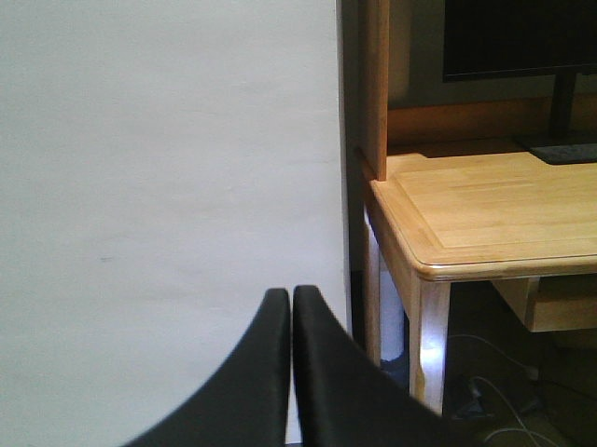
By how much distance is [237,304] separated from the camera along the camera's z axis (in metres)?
0.908

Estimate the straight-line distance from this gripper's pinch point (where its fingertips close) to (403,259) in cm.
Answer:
51.8

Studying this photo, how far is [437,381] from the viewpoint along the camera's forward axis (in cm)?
63.1

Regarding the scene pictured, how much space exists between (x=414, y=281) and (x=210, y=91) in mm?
436

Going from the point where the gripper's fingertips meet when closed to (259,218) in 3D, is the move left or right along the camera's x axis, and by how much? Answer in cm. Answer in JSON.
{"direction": "left", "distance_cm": 5.3}

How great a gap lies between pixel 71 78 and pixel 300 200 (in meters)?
0.426

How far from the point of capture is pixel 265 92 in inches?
29.71

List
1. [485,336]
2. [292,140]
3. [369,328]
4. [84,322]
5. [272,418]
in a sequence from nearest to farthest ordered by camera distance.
[272,418] → [292,140] → [84,322] → [369,328] → [485,336]

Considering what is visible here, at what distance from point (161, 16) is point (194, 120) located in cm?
16.4

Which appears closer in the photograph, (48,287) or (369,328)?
(48,287)

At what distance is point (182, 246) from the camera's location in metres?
0.861

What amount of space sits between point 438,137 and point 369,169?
0.228m

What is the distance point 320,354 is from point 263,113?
2.318 ft

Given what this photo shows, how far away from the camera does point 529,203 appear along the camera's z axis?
0.683 meters

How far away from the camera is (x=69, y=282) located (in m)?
0.893

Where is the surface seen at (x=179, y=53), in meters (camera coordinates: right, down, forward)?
(-0.173, -0.236, 0.734)

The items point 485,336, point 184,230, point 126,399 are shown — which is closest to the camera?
point 184,230

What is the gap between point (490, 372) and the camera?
1.328 metres

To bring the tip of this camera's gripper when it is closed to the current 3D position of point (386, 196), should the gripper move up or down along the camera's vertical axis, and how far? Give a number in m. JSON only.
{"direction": "up", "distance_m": 0.041}

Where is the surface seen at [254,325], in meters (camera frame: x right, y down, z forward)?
(-0.007, 0.025, 0.094)

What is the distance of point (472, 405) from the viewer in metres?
1.229

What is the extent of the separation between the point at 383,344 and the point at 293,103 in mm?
760

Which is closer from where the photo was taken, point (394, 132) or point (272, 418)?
point (272, 418)

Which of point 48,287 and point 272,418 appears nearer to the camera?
point 272,418

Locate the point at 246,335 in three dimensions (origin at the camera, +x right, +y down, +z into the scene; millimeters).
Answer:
(-8, 26, 91)

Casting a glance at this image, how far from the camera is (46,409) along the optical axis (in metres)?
1.017

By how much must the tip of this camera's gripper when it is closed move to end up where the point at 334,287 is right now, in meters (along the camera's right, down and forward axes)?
(0.087, 0.133, 0.771)
